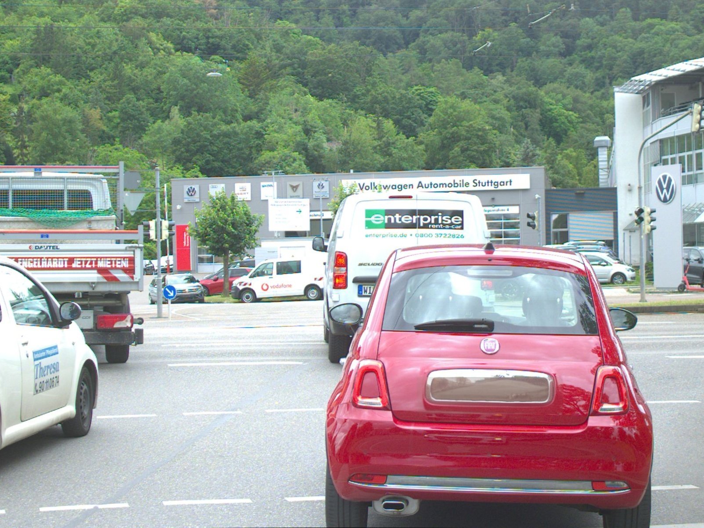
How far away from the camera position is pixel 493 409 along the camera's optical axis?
22.8 ft

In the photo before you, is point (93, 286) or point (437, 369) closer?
point (437, 369)

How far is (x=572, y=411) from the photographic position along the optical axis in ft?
22.6

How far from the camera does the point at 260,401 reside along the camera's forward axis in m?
13.9

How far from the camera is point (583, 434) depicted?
22.4 ft

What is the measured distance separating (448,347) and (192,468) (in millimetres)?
3485

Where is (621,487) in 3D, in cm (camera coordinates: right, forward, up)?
(123, 694, -102)

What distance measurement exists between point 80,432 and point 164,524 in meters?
2.96

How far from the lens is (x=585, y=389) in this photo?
696 centimetres

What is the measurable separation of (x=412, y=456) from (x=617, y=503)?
95cm

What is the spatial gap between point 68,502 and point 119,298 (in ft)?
31.4

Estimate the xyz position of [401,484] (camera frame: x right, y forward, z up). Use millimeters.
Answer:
(227, 6892, -1002)

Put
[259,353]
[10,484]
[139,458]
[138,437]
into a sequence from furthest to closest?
[259,353], [138,437], [139,458], [10,484]

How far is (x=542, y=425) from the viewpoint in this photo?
688cm

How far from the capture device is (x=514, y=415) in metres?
6.96

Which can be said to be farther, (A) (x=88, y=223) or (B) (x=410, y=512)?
(A) (x=88, y=223)

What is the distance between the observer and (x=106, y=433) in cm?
1179

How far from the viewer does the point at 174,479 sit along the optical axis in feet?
31.6

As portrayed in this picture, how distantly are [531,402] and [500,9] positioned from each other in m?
25.8

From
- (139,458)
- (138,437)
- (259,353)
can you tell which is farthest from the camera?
(259,353)

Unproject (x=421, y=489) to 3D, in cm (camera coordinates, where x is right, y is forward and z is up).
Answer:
(32, 684, -102)

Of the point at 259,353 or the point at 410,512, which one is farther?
the point at 259,353

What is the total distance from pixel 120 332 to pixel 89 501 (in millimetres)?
7205
